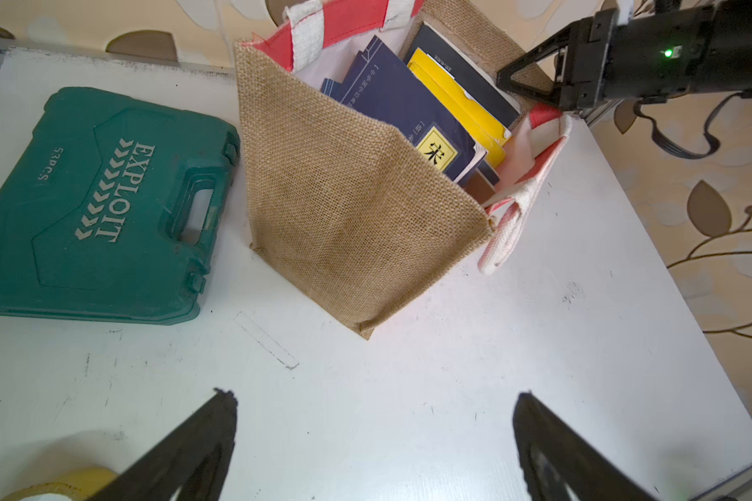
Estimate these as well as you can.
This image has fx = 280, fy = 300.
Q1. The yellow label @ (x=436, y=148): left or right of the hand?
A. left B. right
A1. B.

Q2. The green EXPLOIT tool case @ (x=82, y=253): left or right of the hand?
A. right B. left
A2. B.

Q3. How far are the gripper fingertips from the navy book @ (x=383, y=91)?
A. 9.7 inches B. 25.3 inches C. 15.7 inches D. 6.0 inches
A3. A.

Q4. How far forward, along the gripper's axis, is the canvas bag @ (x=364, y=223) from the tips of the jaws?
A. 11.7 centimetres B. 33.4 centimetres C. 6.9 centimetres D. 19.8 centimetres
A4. A.

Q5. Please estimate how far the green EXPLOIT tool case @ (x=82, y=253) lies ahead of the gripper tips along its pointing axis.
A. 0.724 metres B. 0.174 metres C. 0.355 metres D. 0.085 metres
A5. B.

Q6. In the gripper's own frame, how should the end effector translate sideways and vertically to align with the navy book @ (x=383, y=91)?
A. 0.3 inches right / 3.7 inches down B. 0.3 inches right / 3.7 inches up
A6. B.

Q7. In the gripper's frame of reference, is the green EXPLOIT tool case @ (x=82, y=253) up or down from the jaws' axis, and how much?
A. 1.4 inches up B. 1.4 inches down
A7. B.

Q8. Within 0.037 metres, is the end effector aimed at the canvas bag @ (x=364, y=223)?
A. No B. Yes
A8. B.

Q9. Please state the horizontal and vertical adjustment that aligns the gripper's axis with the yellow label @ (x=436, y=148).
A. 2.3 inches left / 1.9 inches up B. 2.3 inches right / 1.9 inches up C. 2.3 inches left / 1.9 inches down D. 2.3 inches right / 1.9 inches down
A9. B.

